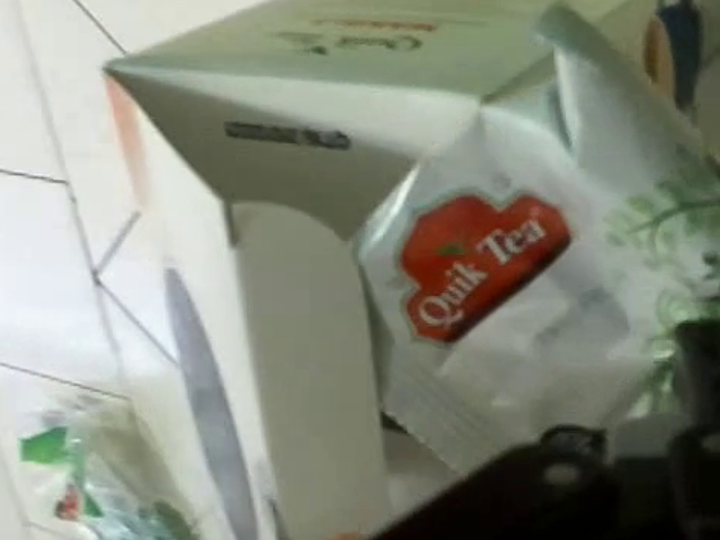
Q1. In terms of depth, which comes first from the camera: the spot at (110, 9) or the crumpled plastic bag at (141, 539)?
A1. spot at (110, 9)

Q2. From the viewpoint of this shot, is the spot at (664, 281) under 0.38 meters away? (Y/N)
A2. Y

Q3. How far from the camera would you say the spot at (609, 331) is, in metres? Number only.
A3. 0.172

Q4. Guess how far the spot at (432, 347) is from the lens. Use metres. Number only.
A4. 0.184

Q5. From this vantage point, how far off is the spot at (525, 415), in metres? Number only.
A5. 0.184

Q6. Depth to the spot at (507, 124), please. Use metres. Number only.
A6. 0.169

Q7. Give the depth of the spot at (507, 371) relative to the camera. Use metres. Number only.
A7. 0.182

